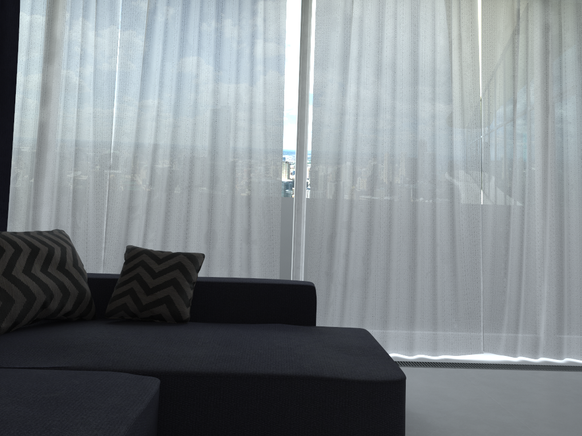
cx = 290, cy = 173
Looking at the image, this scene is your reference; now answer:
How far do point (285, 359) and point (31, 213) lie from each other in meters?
2.14

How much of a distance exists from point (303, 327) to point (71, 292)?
1.09 meters

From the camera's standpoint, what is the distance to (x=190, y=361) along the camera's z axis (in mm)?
1771

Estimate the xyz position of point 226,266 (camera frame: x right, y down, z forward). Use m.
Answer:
(-0.41, 0.60, 3.20)

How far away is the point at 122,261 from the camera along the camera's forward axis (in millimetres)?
3148

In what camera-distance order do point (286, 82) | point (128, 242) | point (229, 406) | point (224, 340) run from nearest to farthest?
point (229, 406) < point (224, 340) < point (128, 242) < point (286, 82)

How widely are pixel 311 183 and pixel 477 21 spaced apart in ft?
5.14

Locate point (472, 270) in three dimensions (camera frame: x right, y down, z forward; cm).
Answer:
(115, 62, 320)

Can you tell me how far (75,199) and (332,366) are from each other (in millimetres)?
2097

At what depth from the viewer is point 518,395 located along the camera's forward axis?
2.49m

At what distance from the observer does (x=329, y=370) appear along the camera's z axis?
176 cm

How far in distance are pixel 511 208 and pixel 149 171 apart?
2.33m

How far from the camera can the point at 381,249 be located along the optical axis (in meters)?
3.21

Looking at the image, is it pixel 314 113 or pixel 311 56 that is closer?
pixel 314 113

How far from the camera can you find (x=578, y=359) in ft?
10.4

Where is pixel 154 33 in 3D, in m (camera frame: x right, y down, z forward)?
(-0.90, -0.92, 3.31)

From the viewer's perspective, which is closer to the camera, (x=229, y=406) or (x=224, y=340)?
(x=229, y=406)

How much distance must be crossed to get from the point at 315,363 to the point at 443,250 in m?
1.68

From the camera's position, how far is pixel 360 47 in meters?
3.30

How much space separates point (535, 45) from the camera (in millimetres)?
3391

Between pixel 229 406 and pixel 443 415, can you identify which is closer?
pixel 229 406

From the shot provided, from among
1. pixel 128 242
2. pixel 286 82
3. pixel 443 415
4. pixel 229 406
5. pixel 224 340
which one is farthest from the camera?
pixel 286 82

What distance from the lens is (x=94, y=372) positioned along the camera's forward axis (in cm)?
164
